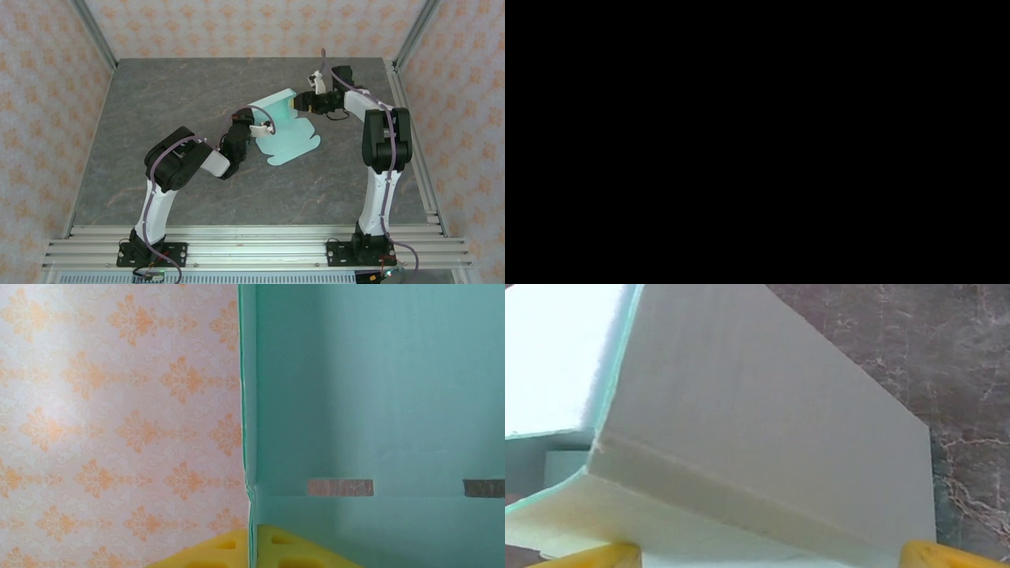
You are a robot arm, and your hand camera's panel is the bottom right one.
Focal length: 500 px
how much sideways and how much vertical for the gripper to target the paper box located at (748, 408)
(Unit: m)

Roughly 0.003m left and 0.032m up.

How much distance separates the camera from the paper box located at (748, 408) (m)?

Maybe 0.083m.

